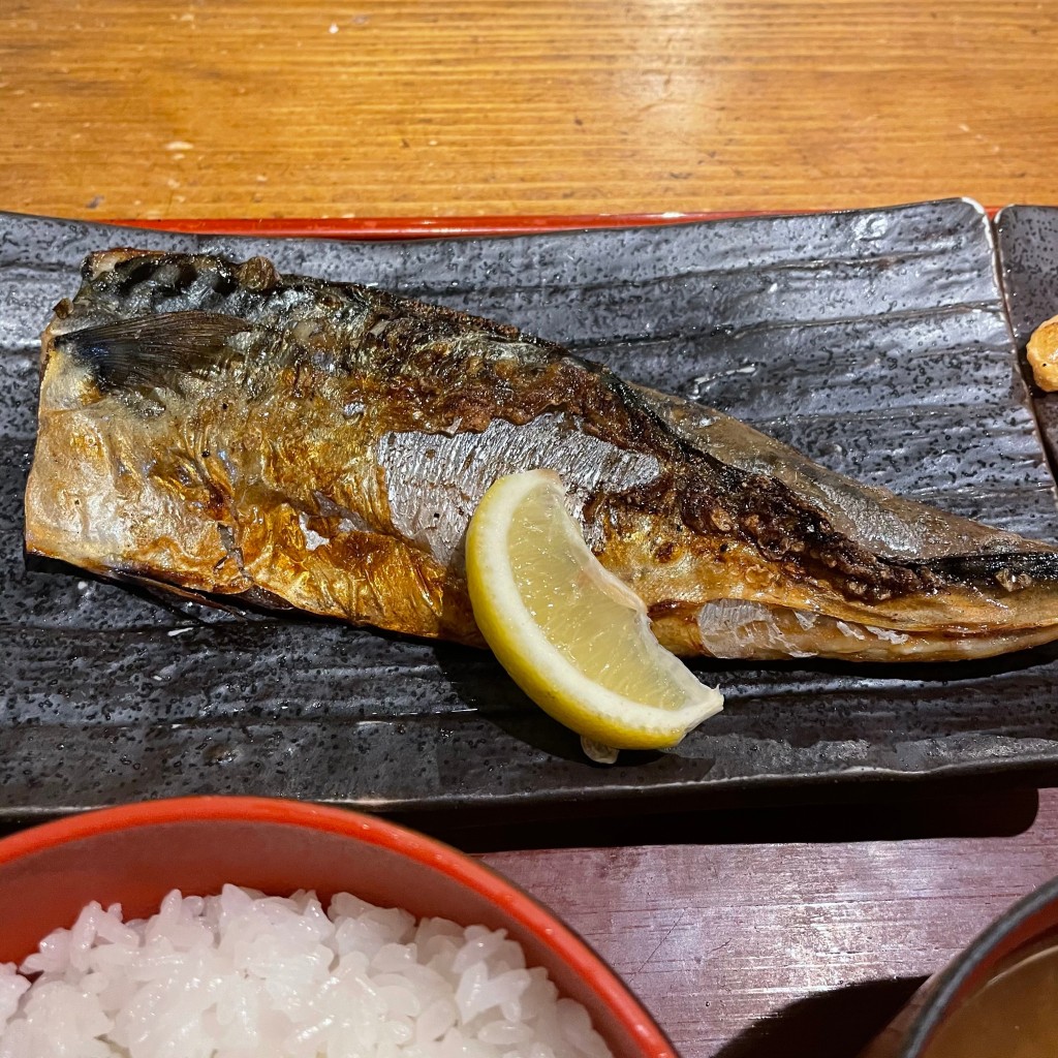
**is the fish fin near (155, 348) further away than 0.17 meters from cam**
yes

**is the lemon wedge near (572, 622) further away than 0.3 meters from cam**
no

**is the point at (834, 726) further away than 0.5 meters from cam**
no

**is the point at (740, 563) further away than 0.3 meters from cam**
no

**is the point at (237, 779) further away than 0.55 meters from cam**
no

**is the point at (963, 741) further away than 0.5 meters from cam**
no

